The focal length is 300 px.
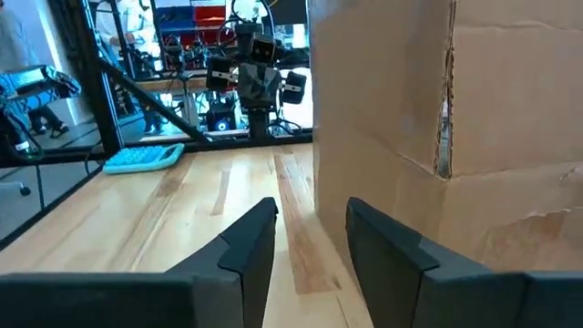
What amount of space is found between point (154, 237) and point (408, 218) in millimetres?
353

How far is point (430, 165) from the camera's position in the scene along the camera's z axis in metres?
0.18

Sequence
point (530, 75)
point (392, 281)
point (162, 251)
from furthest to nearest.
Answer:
point (162, 251) → point (530, 75) → point (392, 281)

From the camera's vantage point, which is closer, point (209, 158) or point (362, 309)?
point (362, 309)

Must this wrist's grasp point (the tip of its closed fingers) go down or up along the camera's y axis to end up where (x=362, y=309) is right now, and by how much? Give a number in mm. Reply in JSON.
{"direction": "down", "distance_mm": 122}

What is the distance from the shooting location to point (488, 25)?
5.95 inches

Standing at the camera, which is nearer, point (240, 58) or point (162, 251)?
point (162, 251)

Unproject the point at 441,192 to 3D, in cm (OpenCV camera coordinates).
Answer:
(9.0, 1.6, 17.7)

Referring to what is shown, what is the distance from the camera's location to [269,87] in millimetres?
572

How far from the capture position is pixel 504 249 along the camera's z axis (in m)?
0.20

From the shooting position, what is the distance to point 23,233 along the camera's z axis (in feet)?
1.45

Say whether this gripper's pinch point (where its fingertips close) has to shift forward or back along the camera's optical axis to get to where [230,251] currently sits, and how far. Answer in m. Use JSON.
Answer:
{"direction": "back", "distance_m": 0.044}

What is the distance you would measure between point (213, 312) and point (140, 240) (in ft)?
1.40

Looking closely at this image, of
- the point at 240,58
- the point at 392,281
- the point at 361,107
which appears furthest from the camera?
the point at 240,58

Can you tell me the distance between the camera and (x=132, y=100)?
2.473 ft

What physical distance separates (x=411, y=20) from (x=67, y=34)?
75.1cm

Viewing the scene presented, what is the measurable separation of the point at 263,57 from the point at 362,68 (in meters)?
0.38

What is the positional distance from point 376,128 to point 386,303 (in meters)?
0.17

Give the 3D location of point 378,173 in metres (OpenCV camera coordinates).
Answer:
(0.071, 0.007, 0.238)

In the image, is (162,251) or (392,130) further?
(162,251)

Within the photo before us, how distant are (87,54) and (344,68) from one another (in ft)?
2.15

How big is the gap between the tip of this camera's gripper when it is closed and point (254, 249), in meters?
0.04

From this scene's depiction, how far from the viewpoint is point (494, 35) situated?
0.502 feet

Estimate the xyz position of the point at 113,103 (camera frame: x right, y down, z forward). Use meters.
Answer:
(-0.427, -0.149, 0.705)

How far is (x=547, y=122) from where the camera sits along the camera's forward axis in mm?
172

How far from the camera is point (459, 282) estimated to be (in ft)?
0.15

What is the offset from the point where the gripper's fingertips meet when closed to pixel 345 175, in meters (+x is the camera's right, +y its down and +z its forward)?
(0.047, -0.008, 0.200)
